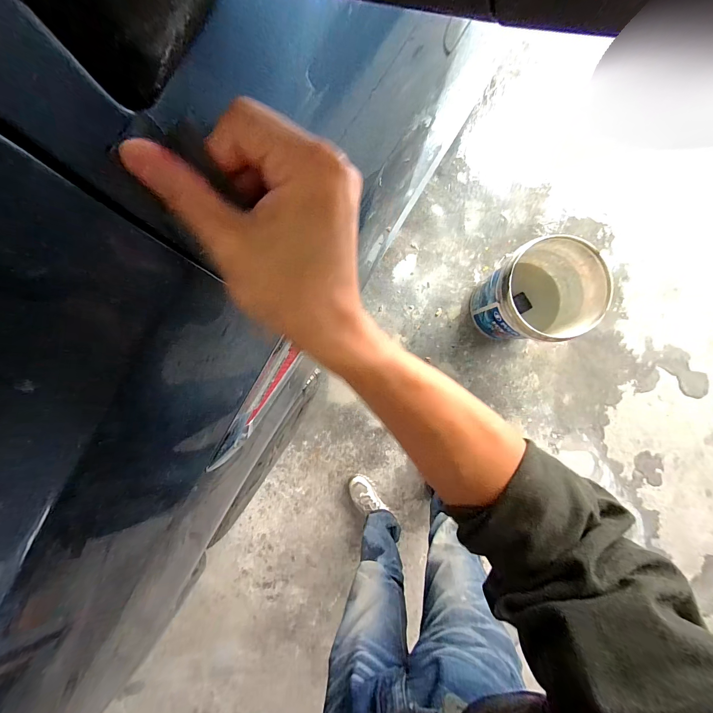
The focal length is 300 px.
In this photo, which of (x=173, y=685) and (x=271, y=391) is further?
(x=173, y=685)

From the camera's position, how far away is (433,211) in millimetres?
1235

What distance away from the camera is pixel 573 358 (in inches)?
49.39

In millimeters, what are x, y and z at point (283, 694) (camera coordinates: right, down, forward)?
(-302, 1393, 1237)

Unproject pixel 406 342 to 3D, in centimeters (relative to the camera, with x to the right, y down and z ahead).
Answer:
(20.8, -5.8, 124.5)

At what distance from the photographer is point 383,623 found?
2.099 ft

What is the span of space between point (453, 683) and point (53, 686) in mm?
632

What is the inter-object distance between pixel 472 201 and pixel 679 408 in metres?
1.220

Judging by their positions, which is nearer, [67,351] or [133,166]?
[133,166]

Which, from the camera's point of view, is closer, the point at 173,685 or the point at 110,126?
the point at 110,126

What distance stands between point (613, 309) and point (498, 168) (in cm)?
76.2

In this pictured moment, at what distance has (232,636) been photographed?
49.55 inches

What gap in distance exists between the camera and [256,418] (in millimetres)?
344

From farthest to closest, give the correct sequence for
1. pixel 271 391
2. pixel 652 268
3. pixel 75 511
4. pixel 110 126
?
pixel 652 268 > pixel 271 391 > pixel 75 511 > pixel 110 126

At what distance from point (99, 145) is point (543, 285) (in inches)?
50.25

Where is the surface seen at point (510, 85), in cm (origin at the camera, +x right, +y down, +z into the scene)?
(62.1, -108.8, 120.6)

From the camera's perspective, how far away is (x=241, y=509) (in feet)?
3.310

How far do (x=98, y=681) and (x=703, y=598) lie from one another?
2.007 meters

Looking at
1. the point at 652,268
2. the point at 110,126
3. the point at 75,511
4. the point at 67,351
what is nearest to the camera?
the point at 110,126

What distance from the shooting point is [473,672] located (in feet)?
1.480

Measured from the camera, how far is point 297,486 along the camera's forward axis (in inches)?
49.91

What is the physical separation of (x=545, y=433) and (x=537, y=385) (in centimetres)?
20.0

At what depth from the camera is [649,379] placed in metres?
1.238
